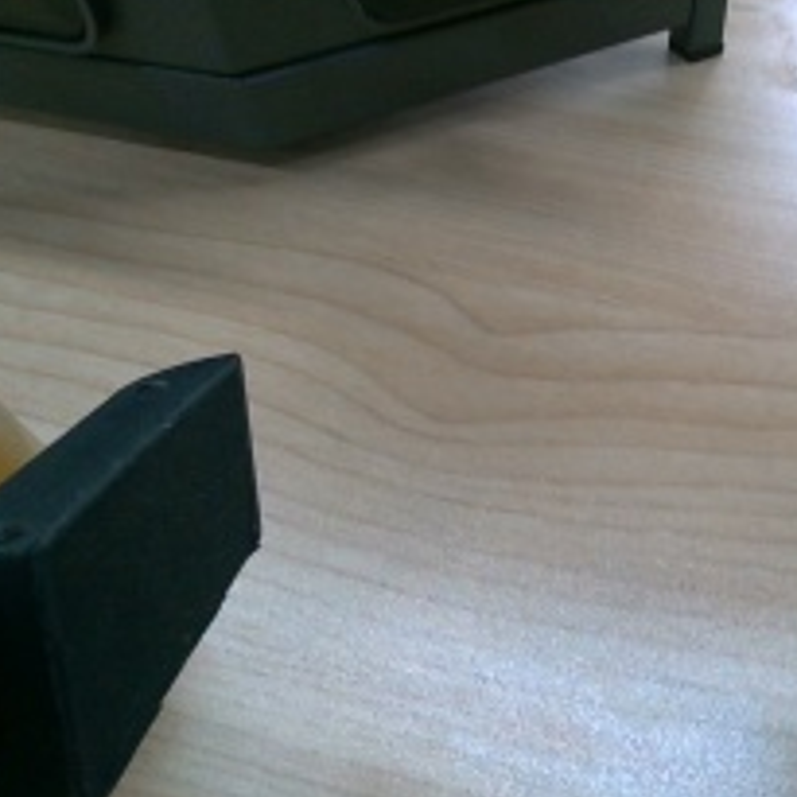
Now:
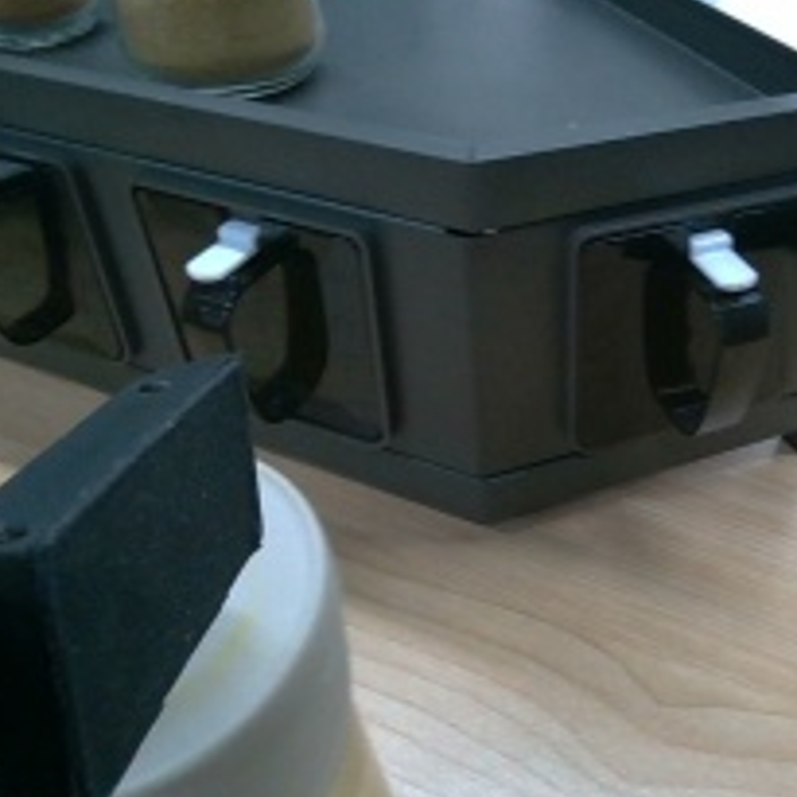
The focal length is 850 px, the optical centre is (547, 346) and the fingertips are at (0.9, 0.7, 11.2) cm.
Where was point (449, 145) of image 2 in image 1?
out of view
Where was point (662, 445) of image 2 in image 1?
[499, 36]
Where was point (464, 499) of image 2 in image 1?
[224, 117]
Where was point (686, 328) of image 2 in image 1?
out of view
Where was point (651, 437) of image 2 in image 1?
[482, 21]
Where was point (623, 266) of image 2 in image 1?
out of view
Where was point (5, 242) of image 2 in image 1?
out of view
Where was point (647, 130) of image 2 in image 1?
out of view
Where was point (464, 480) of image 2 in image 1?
[213, 83]
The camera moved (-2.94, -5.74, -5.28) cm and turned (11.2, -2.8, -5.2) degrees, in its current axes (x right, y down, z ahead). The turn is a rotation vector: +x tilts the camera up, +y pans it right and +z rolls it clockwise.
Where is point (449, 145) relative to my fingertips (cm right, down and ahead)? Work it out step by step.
In image 1: out of view, so can't triangulate
Estimated depth ≈ 17.8 cm
Right of the camera = (x - centre x) * depth / focal length = (449 - 547) * 17.8 / 850 = -2.1 cm
Down from the camera = (y - centre y) * depth / focal length = (145 - 346) * 17.8 / 850 = -4.2 cm
From the fingertips = (right, down, depth) - fingertips = (-2.1, -4.2, 17.8) - (0.9, 0.7, 11.2) = (-3.0, -4.9, 6.6) cm
Would the fingertips close on that exact spot? no
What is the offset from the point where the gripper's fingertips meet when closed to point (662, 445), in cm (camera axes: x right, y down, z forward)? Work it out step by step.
In image 1: (499, 36)
Lens distortion: small
Without the rotation = (499, 36) rotated by (-11.2, 2.8, 5.2) degrees = (562, 213)
Shift in y = 213 - 445 = -232 px
Pixels from centre = 213 - 346 = -133 px
Depth = (focal length * move down - pixels from centre * move ahead) / shift = (850 * (-5.74) - (-133) * (-5.28)) / (-232) = (-4879 - 702.24) / (-232) = -5581.24 / (-232) = 24.1 cm
Right of the camera = (x - centre x) * depth / focal length = (662 - 547) * 24.1 / 850 = 3.3 cm
Down from the camera = (y - centre y) * depth / focal length = (445 - 346) * 24.1 / 850 = 2.8 cm
From the fingertips = (right, down, depth) - fingertips = (3.3, 2.8, 24.1) - (0.9, 0.7, 11.2) = (2.4, 2.1, 12.9) cm
Would the fingertips close on that exact spot? no
